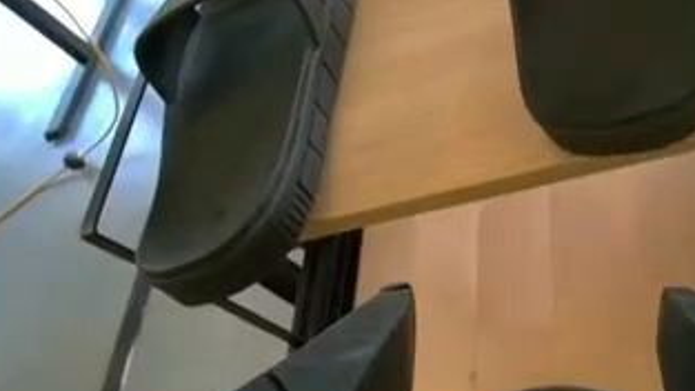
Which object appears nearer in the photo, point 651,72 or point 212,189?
point 651,72

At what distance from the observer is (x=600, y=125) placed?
240 mm

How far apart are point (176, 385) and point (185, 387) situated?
3.3cm

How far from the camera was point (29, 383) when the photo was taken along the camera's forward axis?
82.61 inches

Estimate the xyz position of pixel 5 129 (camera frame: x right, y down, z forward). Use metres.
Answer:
(-1.283, -0.252, 3.008)

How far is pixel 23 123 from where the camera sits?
2950 mm

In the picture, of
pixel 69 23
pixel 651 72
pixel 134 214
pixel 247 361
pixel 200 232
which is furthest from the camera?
pixel 69 23

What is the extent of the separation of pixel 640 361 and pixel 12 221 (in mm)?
2580

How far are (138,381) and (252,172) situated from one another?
168.5 centimetres

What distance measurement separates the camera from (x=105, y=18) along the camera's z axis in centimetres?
305.8

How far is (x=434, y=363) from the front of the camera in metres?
0.41

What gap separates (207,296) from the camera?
0.31 metres

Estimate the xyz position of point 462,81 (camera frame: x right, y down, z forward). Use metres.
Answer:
(0.052, -0.051, 0.317)

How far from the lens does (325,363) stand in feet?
0.26

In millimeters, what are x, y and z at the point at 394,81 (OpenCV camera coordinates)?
(23, -54, 342)

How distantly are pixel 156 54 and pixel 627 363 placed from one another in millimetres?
275

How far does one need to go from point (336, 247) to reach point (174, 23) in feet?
0.63

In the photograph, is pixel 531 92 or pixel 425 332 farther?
pixel 425 332

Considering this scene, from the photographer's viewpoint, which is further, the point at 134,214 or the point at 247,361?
the point at 247,361

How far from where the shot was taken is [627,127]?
0.773 feet

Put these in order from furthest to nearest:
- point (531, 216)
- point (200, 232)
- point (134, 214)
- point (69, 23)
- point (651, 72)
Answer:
1. point (69, 23)
2. point (531, 216)
3. point (134, 214)
4. point (200, 232)
5. point (651, 72)

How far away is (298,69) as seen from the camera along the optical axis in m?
0.33

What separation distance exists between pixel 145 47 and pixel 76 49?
2734 millimetres
